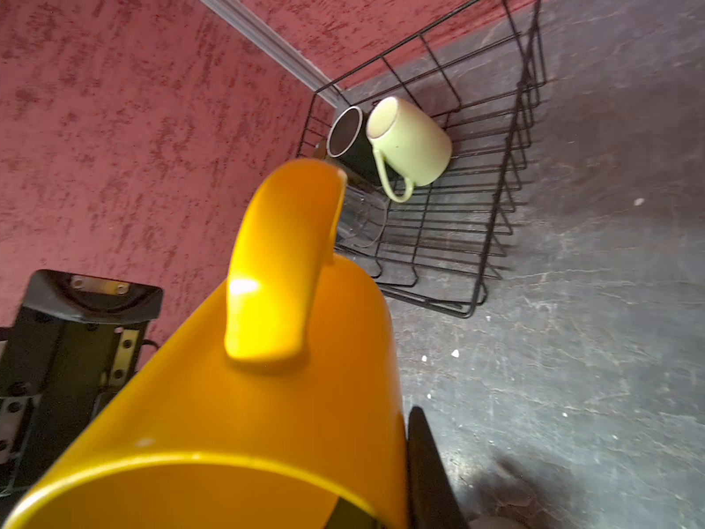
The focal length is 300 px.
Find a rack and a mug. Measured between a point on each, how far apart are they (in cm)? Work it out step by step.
Rack: pixel (438, 252), depth ≈ 43.5 cm
Mug: pixel (411, 144), depth ≈ 38.7 cm
Difference in the image plane ≈ 13.7 cm
Depth difference = 43.5 - 38.7 = 4.8 cm
Total distance = √(difference in the image plane² + depth difference²) = √(13.7² + 4.8²) = 14.5 cm
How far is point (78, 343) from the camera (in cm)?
19.7
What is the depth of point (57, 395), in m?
0.189
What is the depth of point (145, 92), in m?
0.571
